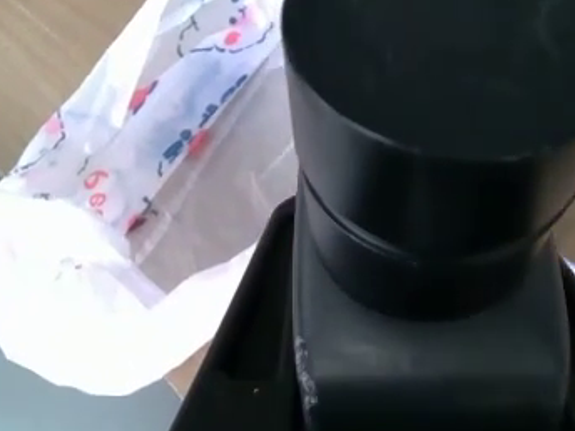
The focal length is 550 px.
The camera depth at pixel (97, 284) is 12.6 inches.
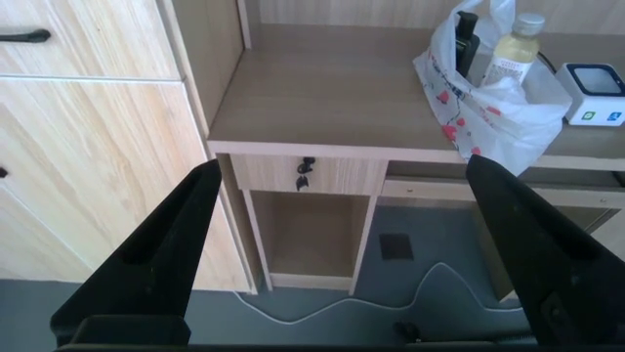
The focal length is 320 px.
The camera depth at pixel (240, 66) is 26.1 inches.
